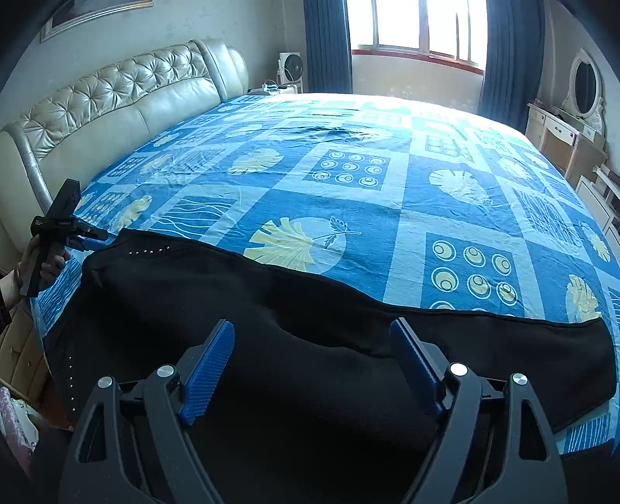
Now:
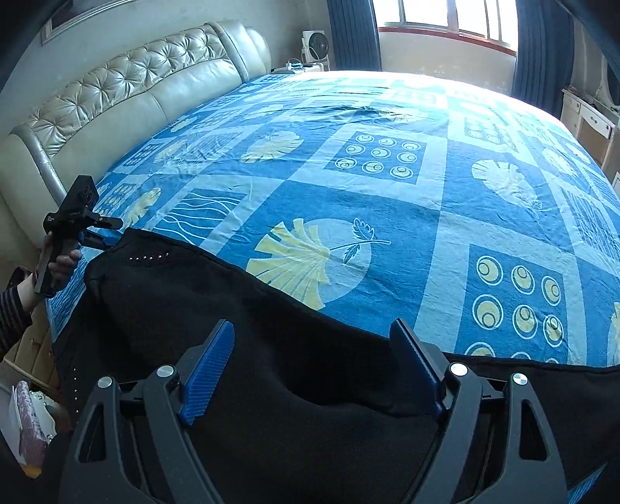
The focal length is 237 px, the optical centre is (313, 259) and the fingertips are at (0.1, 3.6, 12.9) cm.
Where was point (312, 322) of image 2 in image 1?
[304, 287]
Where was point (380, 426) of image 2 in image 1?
[366, 367]
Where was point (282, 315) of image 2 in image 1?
[278, 284]
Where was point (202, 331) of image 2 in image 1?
[205, 308]
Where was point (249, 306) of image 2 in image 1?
[249, 281]
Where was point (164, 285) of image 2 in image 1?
[166, 272]
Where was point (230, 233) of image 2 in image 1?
[225, 230]
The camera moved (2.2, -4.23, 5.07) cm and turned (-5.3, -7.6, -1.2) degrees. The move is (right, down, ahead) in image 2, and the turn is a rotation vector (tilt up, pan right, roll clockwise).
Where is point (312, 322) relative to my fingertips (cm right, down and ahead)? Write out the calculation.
In image 1: (304, 287)
Lens distortion: small
With the camera's turn undone = (304, 287) rotated by (5.3, 7.6, 1.2) degrees = (335, 265)
Parallax in y = 265 - 322 = -57 px
Pixels from centre = 265 - 259 = 6 px
Depth = (focal length * move down - pixels from centre * move ahead) / parallax = (237 * (-4.23) - 6 * 5.07) / (-57) = (-1002.51 - 30.42) / (-57) = -1032.93 / (-57) = 18.1 cm
Right of the camera = (x - centre x) * depth / focal length = (312 - 313) * 18.1 / 237 = -0.1 cm
Down from the camera = (y - centre y) * depth / focal length = (322 - 259) * 18.1 / 237 = 4.8 cm
Offset = (right, down, depth) - fingertips = (-0.1, 4.8, 18.1) - (0.1, 3.6, 12.9) = (-0.2, 1.2, 5.2) cm
Would closing now pinch that exact spot? no
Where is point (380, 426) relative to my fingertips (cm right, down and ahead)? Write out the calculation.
In image 1: (366, 367)
Lens distortion: too large to triangulate
Depth ≈ 12.6 cm
Right of the camera ≈ 4.5 cm
Down from the camera ≈ 11.2 cm
Offset = (right, down, depth) - fingertips = (4.5, 11.2, 12.6) - (0.1, 3.6, 12.9) = (4.4, 7.6, -0.3) cm
Would closing now pinch that exact spot? no
